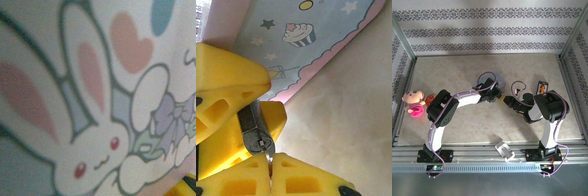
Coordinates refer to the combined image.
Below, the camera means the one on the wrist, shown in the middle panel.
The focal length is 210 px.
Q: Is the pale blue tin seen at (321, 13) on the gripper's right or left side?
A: Right
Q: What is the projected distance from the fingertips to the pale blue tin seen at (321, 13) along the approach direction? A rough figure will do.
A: About 3 cm
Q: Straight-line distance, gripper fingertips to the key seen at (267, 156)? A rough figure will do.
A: About 1 cm
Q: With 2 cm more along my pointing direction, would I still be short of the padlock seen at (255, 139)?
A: No
